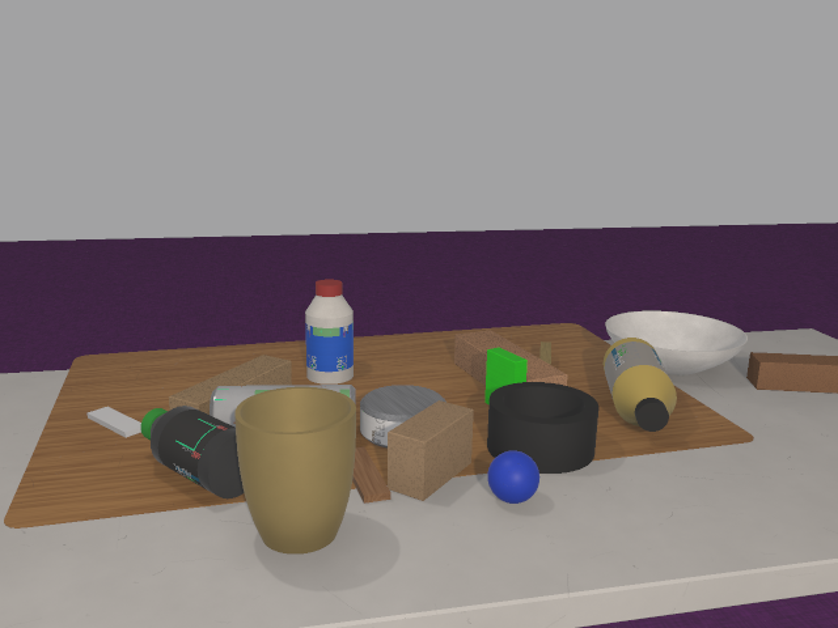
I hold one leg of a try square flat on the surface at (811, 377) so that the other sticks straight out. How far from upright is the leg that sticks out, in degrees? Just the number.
90
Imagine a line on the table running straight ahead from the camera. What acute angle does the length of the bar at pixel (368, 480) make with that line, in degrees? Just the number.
19
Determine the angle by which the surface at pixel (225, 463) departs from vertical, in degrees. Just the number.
0
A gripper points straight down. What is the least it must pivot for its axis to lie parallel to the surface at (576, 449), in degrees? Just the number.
0
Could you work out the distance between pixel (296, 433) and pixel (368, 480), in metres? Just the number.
0.152
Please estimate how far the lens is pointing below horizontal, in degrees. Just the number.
16
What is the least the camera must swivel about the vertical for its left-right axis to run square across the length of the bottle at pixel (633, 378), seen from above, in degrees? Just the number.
7
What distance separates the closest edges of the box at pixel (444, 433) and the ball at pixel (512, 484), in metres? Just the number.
0.038
